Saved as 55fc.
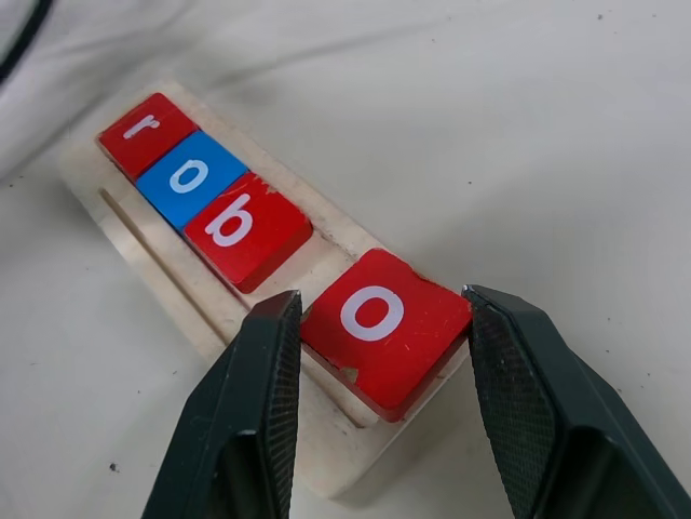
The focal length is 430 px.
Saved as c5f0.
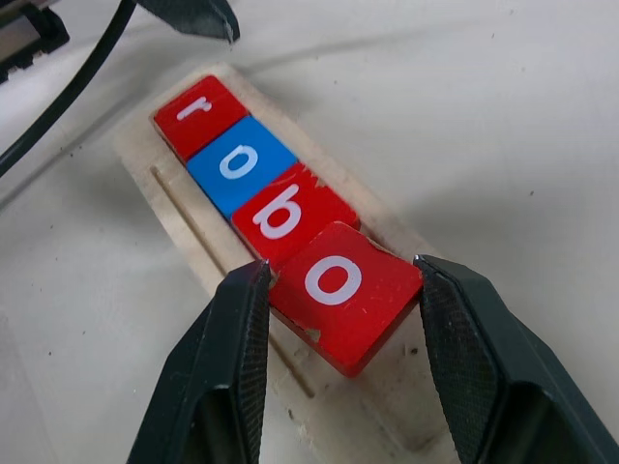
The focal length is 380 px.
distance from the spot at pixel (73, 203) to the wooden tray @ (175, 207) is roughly 0.06 m
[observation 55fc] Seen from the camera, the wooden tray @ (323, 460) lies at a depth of 0.11 m.
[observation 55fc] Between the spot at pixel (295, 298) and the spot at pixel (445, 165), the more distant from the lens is the spot at pixel (445, 165).
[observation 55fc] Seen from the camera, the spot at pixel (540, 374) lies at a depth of 0.07 m.
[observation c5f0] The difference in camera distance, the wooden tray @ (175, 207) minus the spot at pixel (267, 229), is 0.02 m.
